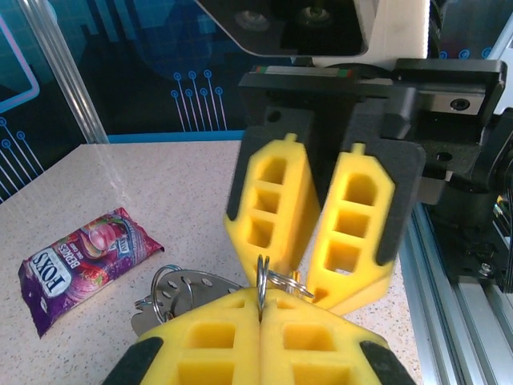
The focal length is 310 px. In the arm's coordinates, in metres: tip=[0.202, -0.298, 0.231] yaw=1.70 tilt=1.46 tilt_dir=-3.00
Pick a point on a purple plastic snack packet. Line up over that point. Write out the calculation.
Purple plastic snack packet: at (62, 274)
Going straight down, the gripper lands: below the picture
Error right in the picture ≈ -0.272 m
Error up in the picture ≈ 0.198 m
Picture right, in the arm's axes = (cos(yaw), sin(yaw)) = (cos(1.70), sin(1.70)) = (-0.129, 0.992)
Picture up, in the arm's axes = (-sin(yaw), cos(yaw)) = (-0.992, -0.129)
Move = error right · picture right + error up · picture up = -0.272 · (-0.129, 0.992) + 0.198 · (-0.992, -0.129) = (-0.161, -0.295) m
Goal = tip + move = (0.202, -0.298) + (-0.161, -0.295) = (0.041, -0.593) m
Length of the move = √((-0.161)² + (-0.295)²) = 0.336 m
Lined up before moving (within 0.02 m)? 0.336 ≥ 0.02, so no
